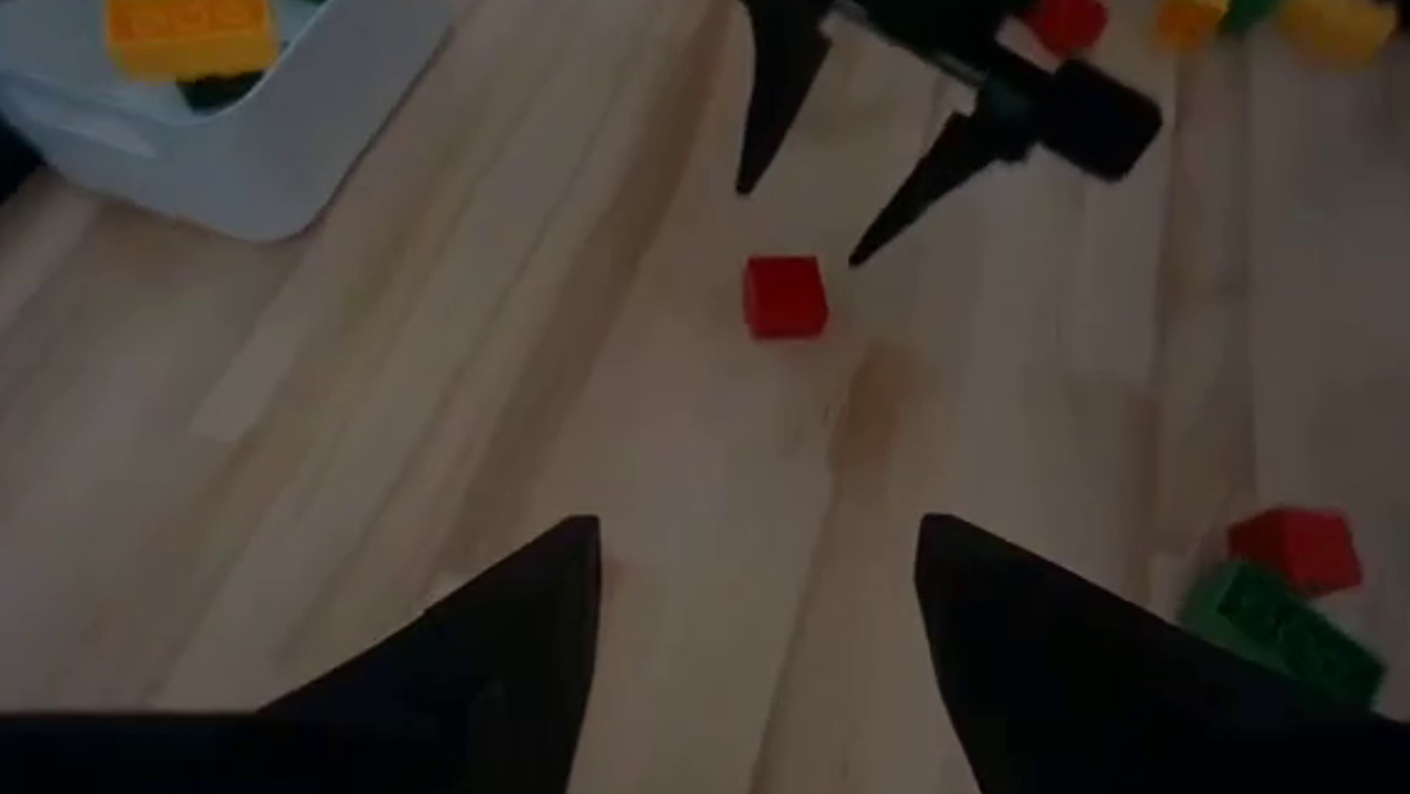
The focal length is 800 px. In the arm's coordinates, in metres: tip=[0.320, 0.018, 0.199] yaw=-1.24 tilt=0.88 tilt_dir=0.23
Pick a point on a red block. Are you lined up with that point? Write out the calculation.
Red block: at (1297, 540)
Spot straight below the gripper: (658, 757)
Error right in the image ≈ 0.251 m
Error up in the image ≈ 0.078 m
Image right, in the arm's axes = (cos(yaw), sin(yaw)) = (cos(-1.24), sin(-1.24)) = (0.325, -0.946)
Image up, in the arm's axes = (-sin(yaw), cos(yaw)) = (0.946, 0.325)
Move = error right × image right + error up × image up = 0.251 × (0.325, -0.946) + 0.078 × (0.946, 0.325) = (0.155, -0.212) m
Target = tip + move = (0.320, 0.018) + (0.155, -0.212) = (0.475, -0.194) m
Length of the move = √(0.155² + (-0.212)²) = 0.263 m
Lined up (within 0.02 m)? 0.263 ≥ 0.02, so no
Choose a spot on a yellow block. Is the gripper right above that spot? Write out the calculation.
Yellow block: at (191, 30)
Spot straight below the gripper: (658, 757)
Error right in the image ≈ -0.210 m
Error up in the image ≈ 0.273 m
Image right, in the arm's axes = (cos(yaw), sin(yaw)) = (cos(-1.24), sin(-1.24)) = (0.325, -0.946)
Image up, in the arm's axes = (-sin(yaw), cos(yaw)) = (0.946, 0.325)
Move = error right × image right + error up × image up = -0.210 × (0.325, -0.946) + 0.273 × (0.946, 0.325) = (0.190, 0.287) m
Target = tip + move = (0.320, 0.018) + (0.190, 0.287) = (0.510, 0.305) m
Length of the move = √(0.190² + 0.287²) = 0.344 m
Lined up (within 0.02 m)? 0.344 ≥ 0.02, so no
